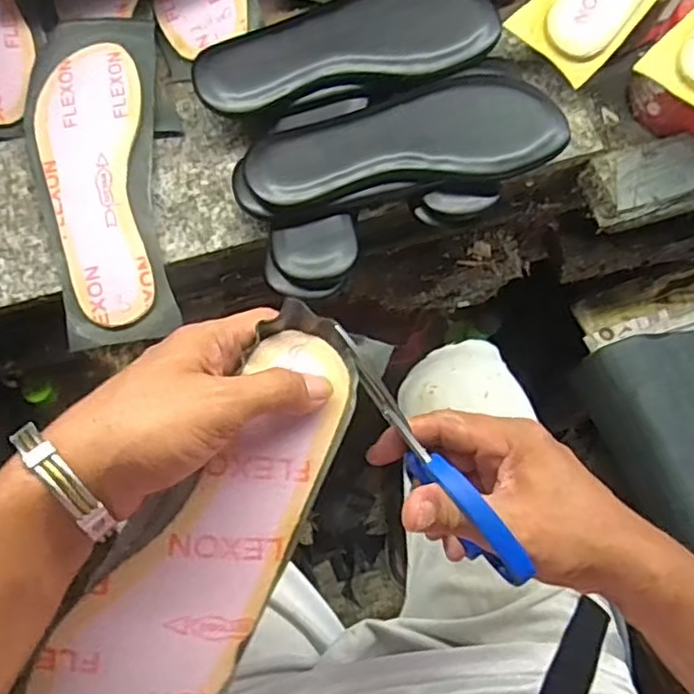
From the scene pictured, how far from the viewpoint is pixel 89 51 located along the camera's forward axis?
53.7cm

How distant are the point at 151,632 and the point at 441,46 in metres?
0.465

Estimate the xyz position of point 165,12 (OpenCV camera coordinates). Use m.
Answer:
(-0.168, -0.310, 0.584)

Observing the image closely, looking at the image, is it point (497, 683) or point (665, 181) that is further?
point (665, 181)

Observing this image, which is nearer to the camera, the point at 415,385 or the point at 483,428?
the point at 483,428

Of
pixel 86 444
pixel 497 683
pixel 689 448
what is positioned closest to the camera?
pixel 86 444

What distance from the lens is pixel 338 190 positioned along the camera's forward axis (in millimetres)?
493

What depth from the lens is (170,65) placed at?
0.586 meters

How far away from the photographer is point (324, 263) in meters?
0.488

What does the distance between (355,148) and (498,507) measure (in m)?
0.302

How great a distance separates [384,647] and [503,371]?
0.867 ft

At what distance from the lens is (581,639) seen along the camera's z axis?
1.679 ft

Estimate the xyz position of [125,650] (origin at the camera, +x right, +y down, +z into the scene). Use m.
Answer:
(-0.112, 0.153, 0.327)

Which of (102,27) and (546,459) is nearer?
(546,459)

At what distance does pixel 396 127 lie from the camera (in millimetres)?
509

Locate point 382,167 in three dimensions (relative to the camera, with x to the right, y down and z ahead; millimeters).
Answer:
(27, -139, 495)

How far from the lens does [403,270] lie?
0.615 metres

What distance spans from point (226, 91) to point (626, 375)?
1.562 feet

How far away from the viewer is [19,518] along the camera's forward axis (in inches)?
10.48

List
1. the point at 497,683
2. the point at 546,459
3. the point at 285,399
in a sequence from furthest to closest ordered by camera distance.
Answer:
the point at 497,683 → the point at 546,459 → the point at 285,399

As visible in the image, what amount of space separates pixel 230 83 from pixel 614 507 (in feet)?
1.325

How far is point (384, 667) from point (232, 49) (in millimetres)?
503

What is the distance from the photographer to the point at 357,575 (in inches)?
40.97
